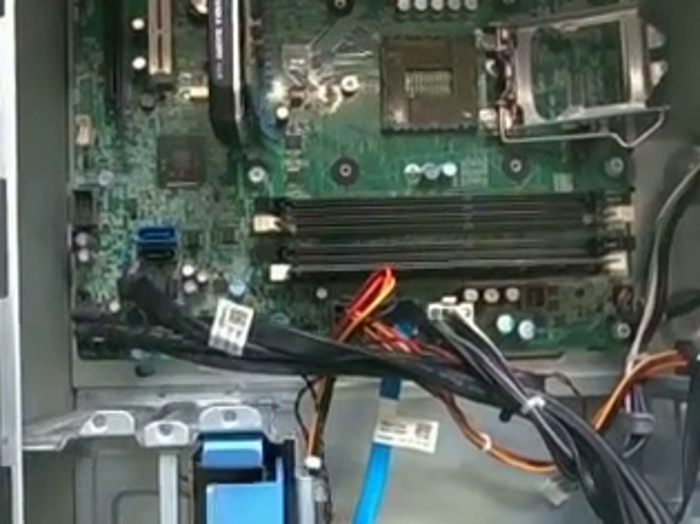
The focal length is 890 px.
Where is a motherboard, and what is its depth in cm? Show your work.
Pixel: (381, 87)
Endpoints: (72, 62), (627, 62)
Size in the image = 627 − 72 = 555 px
True size ≈ 23.9 cm
Depth = focal length × true size / size in the image = 890 × 23.9 / 555 = 38.3 cm
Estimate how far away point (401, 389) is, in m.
0.344
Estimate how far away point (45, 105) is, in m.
0.348
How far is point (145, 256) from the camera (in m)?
0.378
